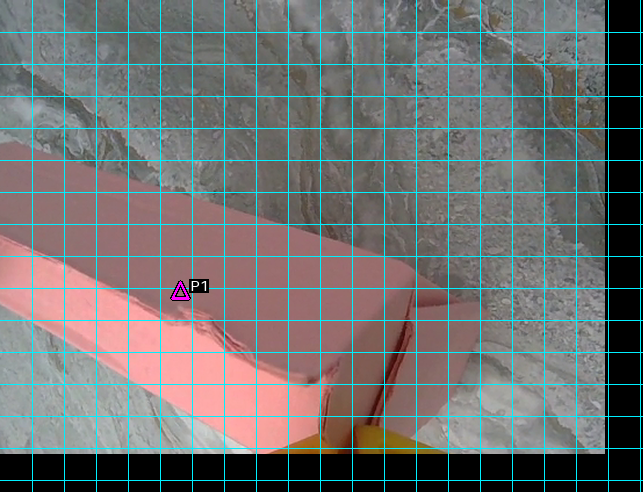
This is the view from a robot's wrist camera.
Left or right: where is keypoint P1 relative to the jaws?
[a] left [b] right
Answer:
a
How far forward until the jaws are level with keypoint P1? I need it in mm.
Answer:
7 mm
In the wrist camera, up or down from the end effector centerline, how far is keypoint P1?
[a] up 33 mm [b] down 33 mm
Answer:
a
